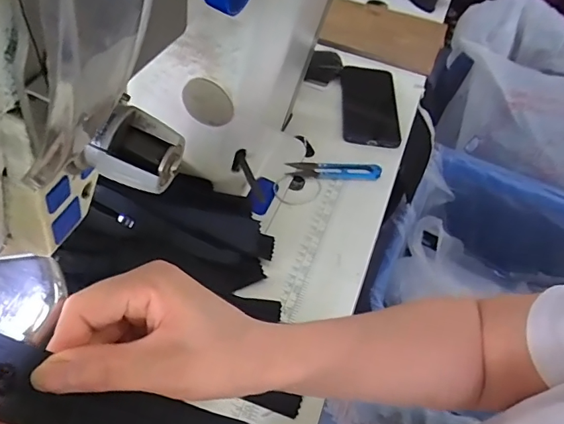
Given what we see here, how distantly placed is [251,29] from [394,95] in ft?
1.520

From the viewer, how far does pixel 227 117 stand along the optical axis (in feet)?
1.350

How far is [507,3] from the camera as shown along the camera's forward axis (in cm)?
104.9

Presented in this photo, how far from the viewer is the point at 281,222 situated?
52.5 centimetres

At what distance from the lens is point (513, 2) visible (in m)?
1.039

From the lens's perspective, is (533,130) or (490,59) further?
(490,59)

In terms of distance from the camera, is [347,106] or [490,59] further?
[490,59]

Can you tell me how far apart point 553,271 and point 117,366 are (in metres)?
1.018

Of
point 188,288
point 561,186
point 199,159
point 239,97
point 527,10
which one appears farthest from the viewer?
point 527,10

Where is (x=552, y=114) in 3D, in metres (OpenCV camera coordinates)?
(0.526, -0.190, 0.907)

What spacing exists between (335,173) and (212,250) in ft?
0.699

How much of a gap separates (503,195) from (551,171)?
0.094 m

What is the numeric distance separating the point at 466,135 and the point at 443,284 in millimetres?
417

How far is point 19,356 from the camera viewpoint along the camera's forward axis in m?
0.213

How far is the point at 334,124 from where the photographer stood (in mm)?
660

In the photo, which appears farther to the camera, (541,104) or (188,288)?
(541,104)

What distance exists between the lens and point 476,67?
108.9cm

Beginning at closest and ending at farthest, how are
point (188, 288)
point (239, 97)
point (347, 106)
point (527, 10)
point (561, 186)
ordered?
point (188, 288), point (239, 97), point (347, 106), point (561, 186), point (527, 10)

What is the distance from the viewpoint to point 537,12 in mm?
1023

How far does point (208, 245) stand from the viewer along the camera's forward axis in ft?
1.454

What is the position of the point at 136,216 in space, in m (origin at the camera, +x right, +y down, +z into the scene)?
(-0.133, 0.004, 0.426)

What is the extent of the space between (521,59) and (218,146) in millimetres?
938

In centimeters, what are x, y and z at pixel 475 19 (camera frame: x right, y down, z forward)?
(45.4, -45.1, 109.3)
